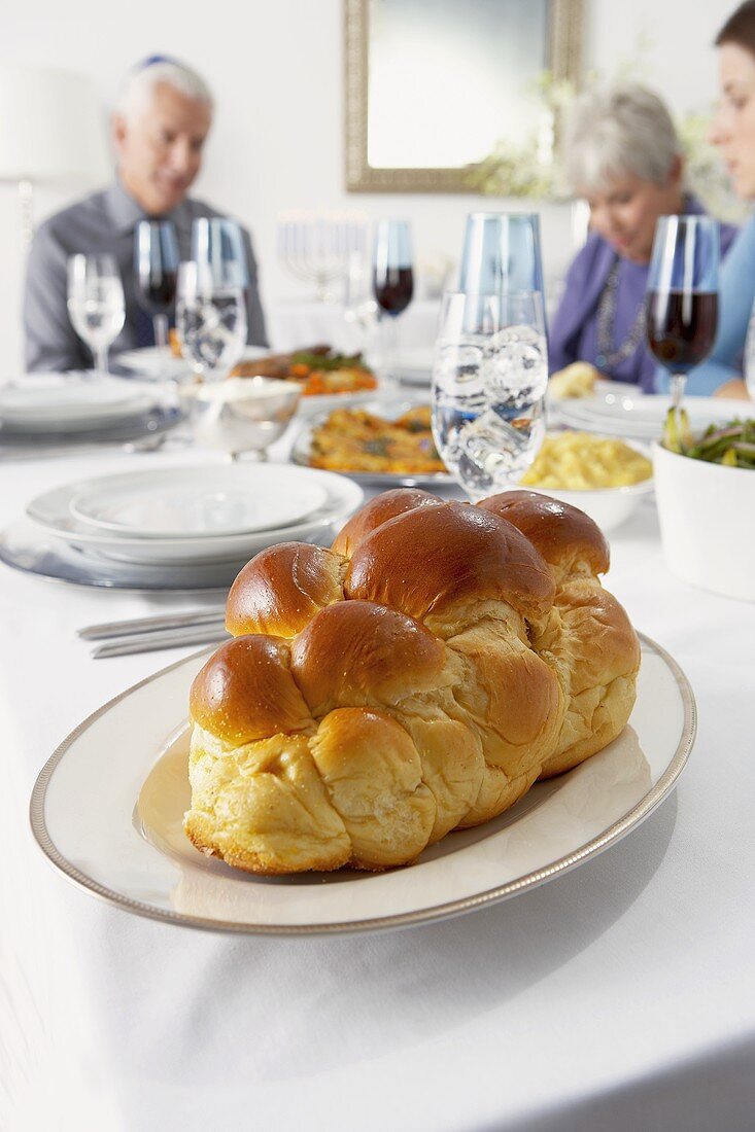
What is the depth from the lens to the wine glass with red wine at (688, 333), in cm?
120.8
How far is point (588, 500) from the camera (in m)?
0.966
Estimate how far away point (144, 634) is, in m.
0.774
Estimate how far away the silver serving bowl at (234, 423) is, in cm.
122.6
